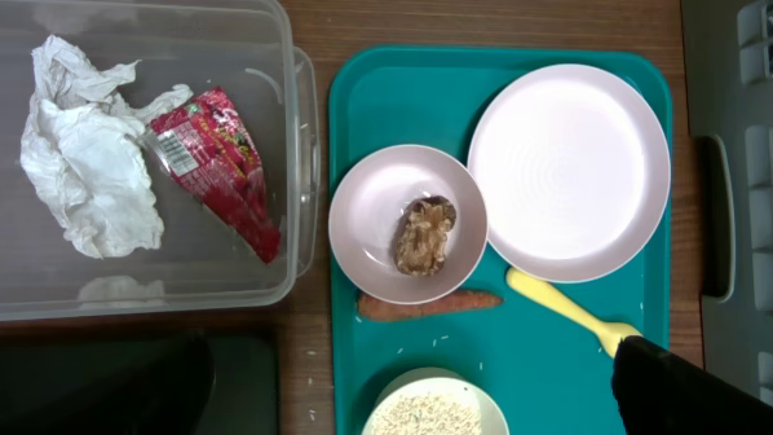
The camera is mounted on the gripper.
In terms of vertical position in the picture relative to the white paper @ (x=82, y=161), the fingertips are further down.
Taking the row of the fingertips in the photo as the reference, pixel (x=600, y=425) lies below it.
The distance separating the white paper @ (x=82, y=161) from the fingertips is 30.9 cm.
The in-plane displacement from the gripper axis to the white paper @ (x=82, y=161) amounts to 23.2 cm left and 2.9 cm down.
